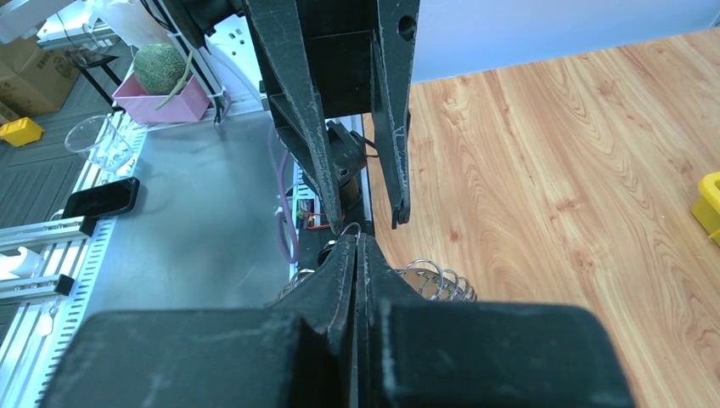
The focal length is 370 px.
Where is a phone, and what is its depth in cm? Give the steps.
Location: (106, 200)
Opposite edges: (62, 212), (137, 192)
Span in the image = sqrt((137 - 62)^2 + (212 - 192)^2) = 78 px
Actual span: about 15.0 cm
Distance from the camera = focal length * actual span / span in the image = 370 * 15.0 / 78 = 71.2 cm
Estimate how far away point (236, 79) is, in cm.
74.6
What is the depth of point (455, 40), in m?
0.70
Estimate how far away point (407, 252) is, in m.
0.53
